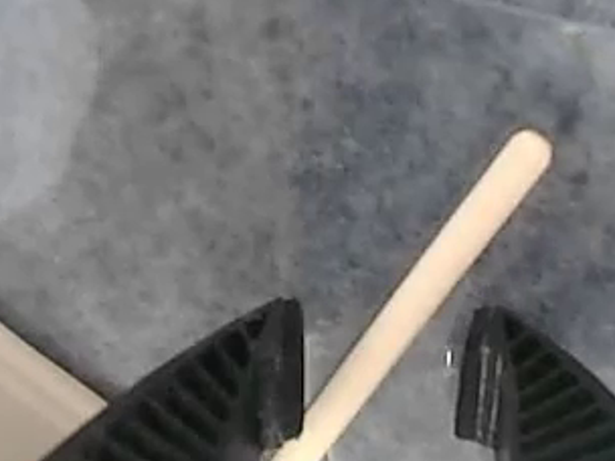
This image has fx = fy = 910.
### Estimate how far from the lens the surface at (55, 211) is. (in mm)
136

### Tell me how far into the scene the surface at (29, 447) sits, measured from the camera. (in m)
0.131

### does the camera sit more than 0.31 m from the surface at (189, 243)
no

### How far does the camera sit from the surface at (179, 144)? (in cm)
12.8

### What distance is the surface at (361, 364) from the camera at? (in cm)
12.5

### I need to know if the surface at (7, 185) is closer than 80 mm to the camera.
no

